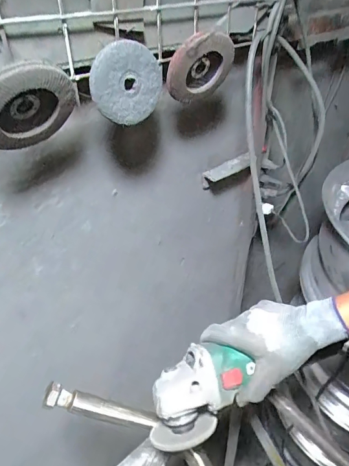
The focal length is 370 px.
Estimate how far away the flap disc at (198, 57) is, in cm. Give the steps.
Endpoints: (200, 32), (200, 99)
Actual size: about 8.7 cm
Size in the image = 99 - 32 = 67 px
Depth = focal length * actual size / size in the image = 370 * 8.7 / 67 = 48.0 cm
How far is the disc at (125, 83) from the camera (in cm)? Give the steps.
Endpoints: (125, 39), (125, 126)
Actual size: about 9.7 cm
Size in the image = 126 - 39 = 87 px
Depth = focal length * actual size / size in the image = 370 * 9.7 / 87 = 41.3 cm
